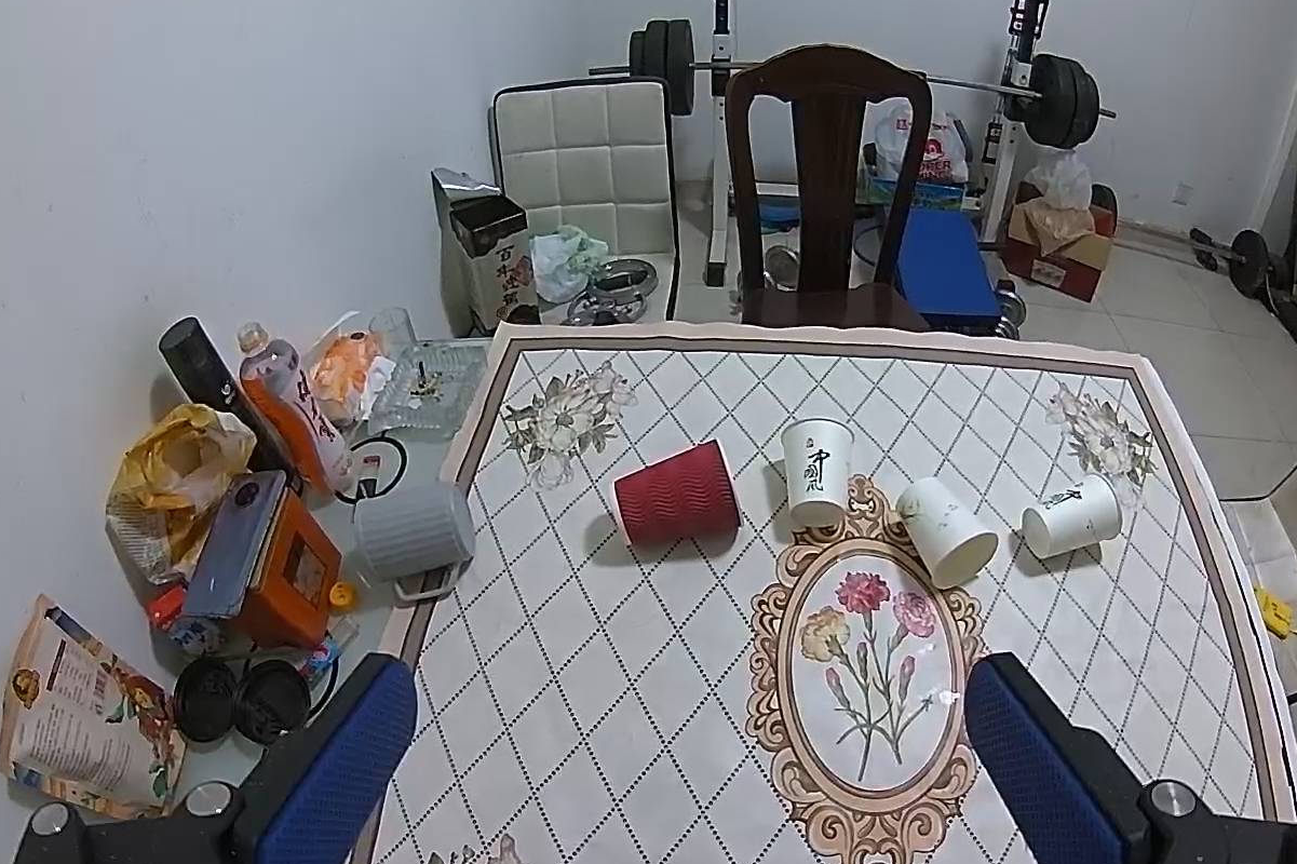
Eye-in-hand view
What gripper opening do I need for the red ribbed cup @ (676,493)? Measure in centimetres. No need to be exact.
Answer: About 11 centimeters across.
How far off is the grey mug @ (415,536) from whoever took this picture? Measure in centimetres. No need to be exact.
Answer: I'd estimate 57 centimeters.
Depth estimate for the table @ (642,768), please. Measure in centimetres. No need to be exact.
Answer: The camera is 49 centimeters from the table @ (642,768).
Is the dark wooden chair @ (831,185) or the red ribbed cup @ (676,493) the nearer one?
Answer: The red ribbed cup, it seems.
